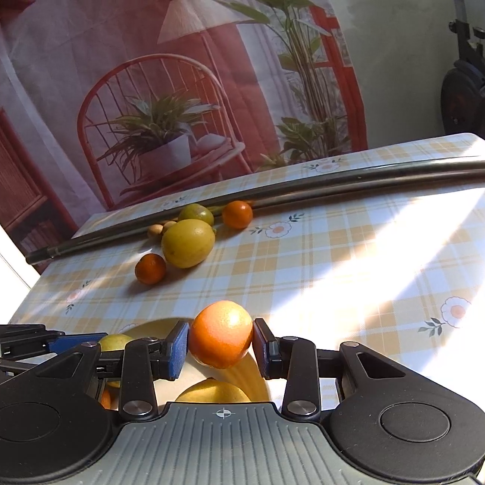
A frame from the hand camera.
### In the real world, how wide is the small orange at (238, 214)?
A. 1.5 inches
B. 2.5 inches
A.

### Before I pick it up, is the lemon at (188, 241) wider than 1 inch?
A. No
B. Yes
B.

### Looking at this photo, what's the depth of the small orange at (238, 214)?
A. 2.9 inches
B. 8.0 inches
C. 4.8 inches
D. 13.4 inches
D.

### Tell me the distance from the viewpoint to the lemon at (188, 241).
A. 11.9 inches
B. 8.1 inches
A.

